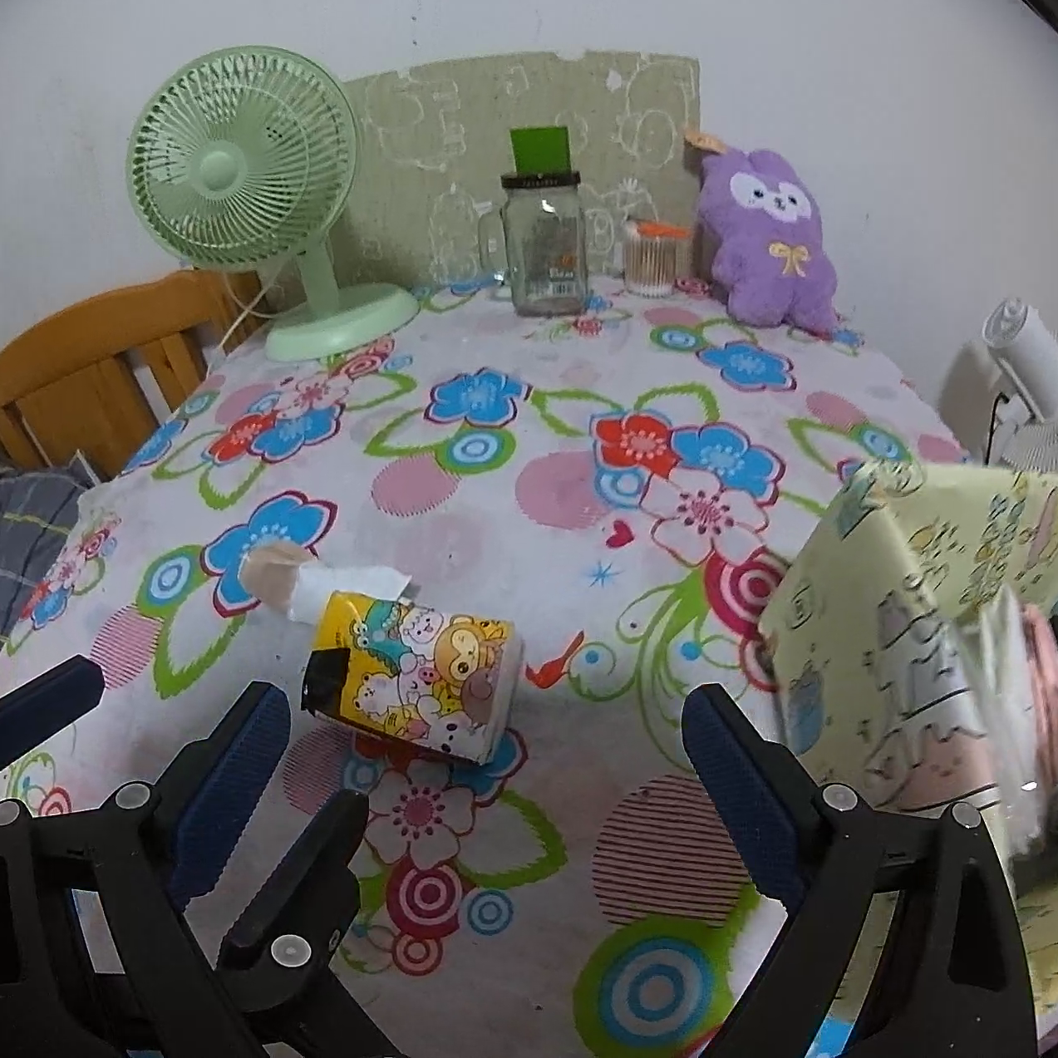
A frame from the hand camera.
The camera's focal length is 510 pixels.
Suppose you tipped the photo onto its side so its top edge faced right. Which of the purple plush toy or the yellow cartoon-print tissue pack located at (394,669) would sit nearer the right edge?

the purple plush toy

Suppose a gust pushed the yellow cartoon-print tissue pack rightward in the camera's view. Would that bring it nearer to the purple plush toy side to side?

yes

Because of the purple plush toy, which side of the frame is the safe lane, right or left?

left

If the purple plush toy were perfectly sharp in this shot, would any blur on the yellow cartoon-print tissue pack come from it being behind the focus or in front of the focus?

in front of the focus

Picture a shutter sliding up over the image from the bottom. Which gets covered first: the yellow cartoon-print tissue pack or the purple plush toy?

the yellow cartoon-print tissue pack

